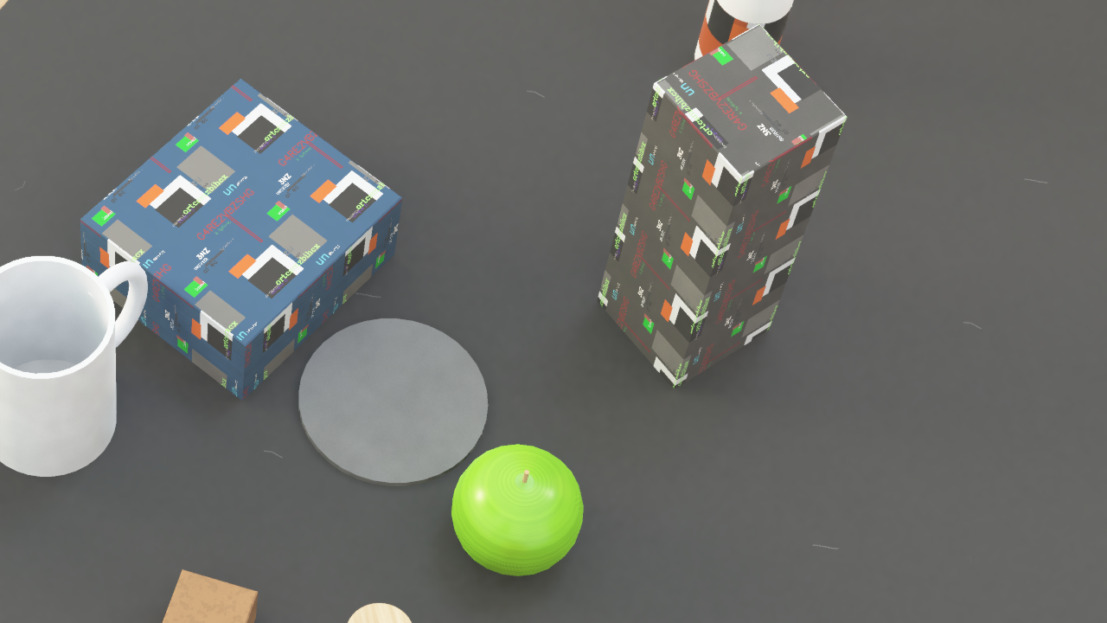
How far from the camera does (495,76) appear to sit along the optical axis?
1.659 m

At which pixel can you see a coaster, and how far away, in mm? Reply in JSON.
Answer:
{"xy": [393, 402], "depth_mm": 1527}

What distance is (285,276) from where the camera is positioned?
1.496 meters

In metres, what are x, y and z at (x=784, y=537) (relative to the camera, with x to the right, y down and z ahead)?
(0.127, 0.124, 1.518)

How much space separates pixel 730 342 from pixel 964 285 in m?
0.158

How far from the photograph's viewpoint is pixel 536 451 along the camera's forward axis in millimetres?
1461

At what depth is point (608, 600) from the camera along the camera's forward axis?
4.868 ft

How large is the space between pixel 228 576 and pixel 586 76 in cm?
39.8

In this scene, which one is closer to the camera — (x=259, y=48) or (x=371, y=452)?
(x=371, y=452)

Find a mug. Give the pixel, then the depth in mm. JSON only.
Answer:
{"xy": [57, 337], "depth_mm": 1495}

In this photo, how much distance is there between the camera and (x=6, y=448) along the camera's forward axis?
146.4 centimetres

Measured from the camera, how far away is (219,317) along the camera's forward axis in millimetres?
1477

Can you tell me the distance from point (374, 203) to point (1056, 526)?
420mm

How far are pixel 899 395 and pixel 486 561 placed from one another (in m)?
0.276

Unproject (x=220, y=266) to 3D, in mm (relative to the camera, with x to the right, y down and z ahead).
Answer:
(-180, -25, 1494)

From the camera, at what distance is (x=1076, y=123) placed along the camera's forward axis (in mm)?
1696

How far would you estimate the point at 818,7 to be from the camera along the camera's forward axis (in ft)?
5.640

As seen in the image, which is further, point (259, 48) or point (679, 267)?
point (259, 48)

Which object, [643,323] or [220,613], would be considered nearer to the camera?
[220,613]
